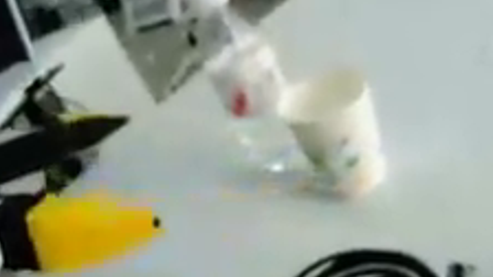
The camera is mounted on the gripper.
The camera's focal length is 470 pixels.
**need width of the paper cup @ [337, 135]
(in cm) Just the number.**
5.4

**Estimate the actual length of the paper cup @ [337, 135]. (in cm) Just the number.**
9.4

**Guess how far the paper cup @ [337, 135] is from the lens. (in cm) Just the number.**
30.9

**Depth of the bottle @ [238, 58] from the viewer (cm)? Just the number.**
36.0

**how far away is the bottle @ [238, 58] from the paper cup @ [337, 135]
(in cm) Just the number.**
10.4

